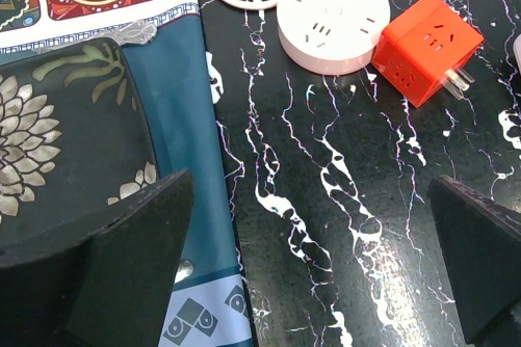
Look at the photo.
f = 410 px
### Is 'go left' good advice for getting the gripper to the red cube plug, judging by the camera view?
No

### Explaining to a person looking back at the camera: is the round white socket on their right or left relative to the red cube plug?
Right

